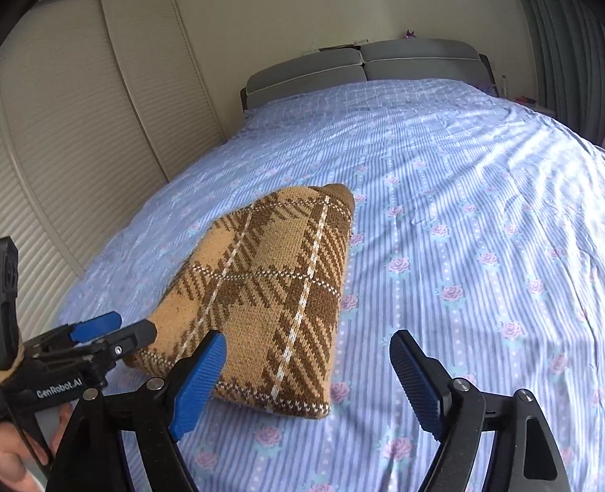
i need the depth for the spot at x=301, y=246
Roughly 8.5 in.
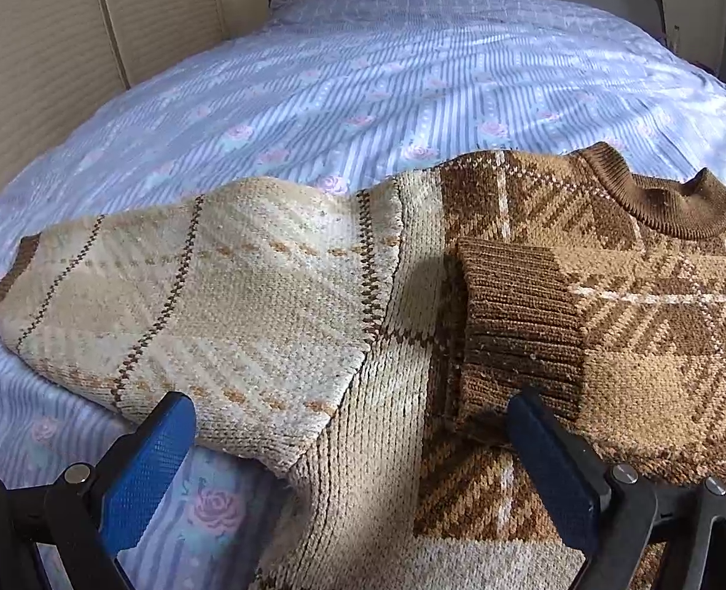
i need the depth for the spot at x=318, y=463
Roughly 4.0 in.
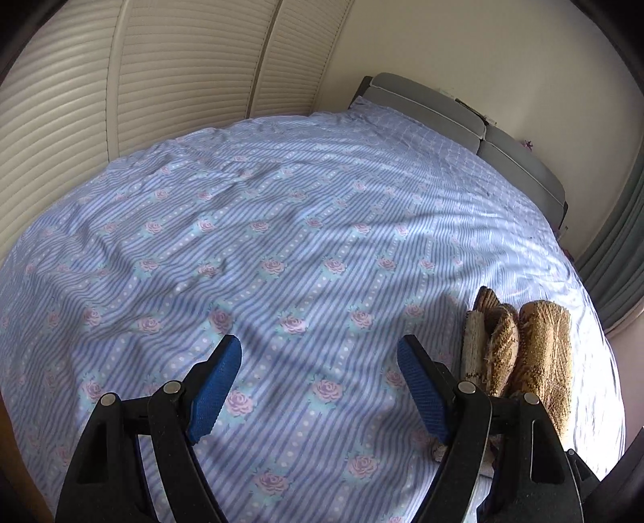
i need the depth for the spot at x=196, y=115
Roughly 36.9 in.
